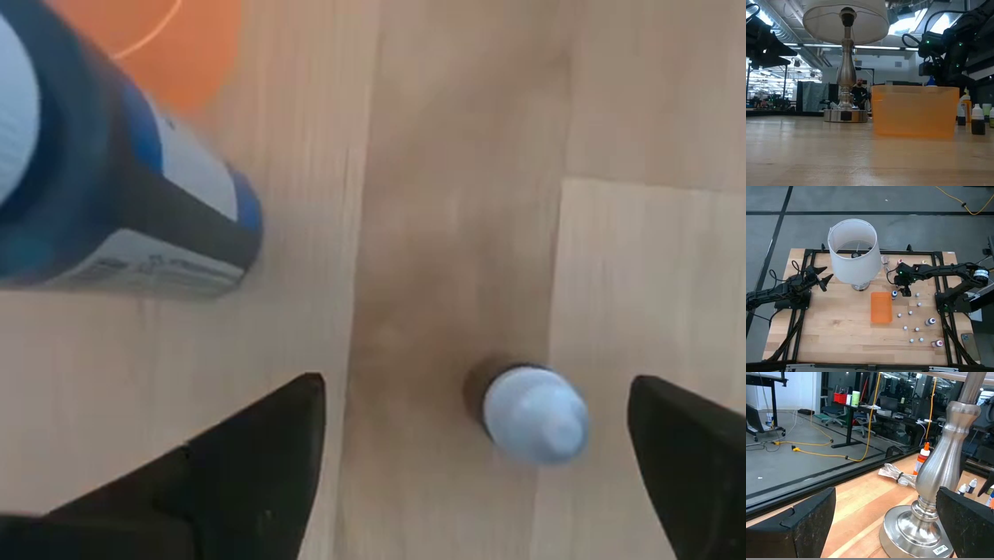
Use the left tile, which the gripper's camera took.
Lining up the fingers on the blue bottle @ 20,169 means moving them 5 cm to the left and 5 cm up.
